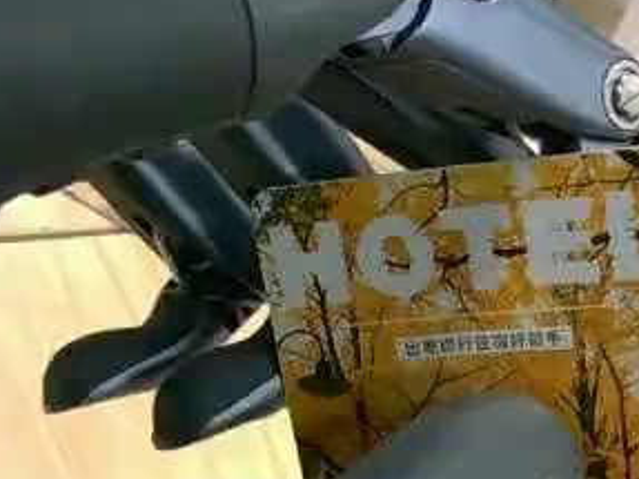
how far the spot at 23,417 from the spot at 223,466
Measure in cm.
5.0 centimeters

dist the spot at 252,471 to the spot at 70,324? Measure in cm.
6.5 centimeters

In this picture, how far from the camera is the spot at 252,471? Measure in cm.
26.9 centimeters

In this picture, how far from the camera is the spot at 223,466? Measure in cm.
26.7 centimeters

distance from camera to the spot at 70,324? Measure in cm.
28.8 centimeters

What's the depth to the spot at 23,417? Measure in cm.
25.9 centimeters

